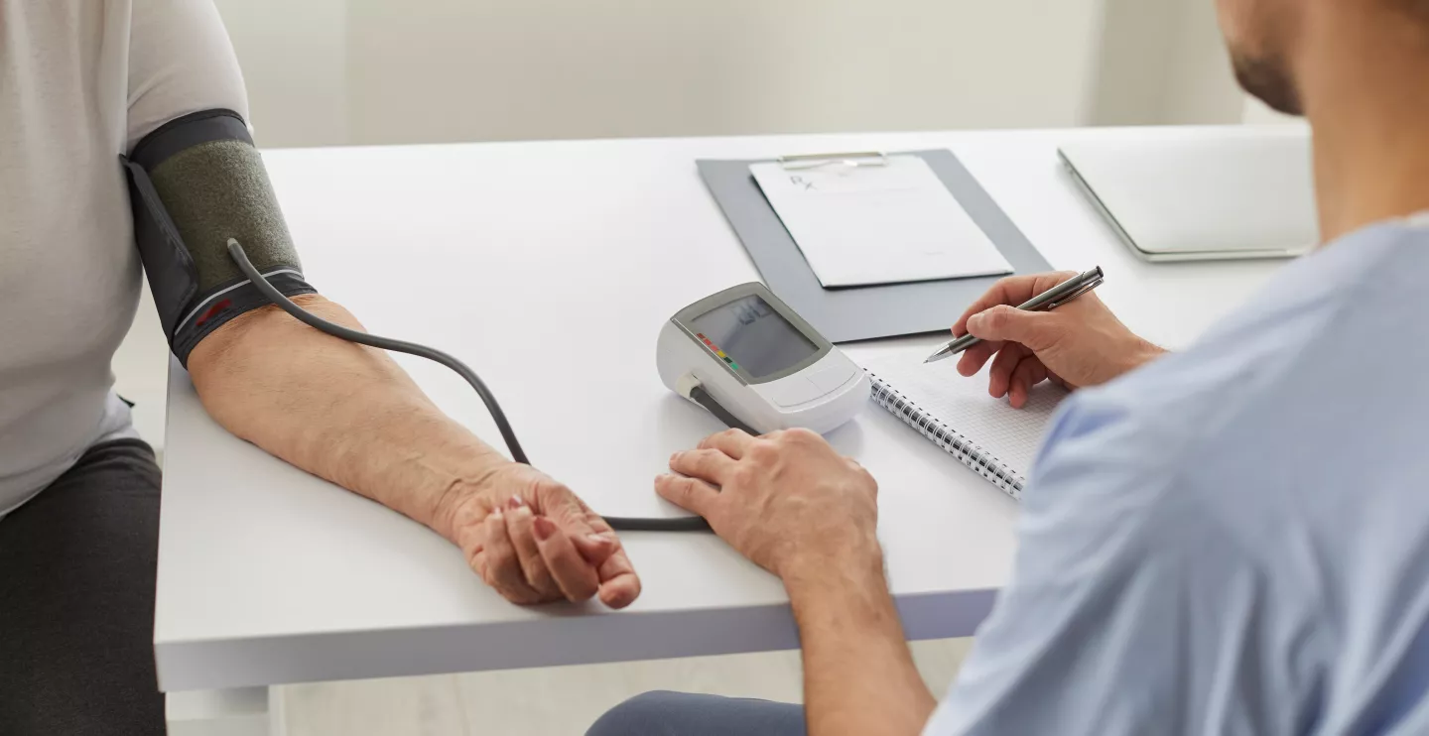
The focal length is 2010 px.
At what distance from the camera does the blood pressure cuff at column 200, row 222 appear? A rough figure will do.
roughly 135 cm
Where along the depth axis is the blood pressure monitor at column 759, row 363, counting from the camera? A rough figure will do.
roughly 133 cm
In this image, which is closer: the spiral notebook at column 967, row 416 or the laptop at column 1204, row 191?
the spiral notebook
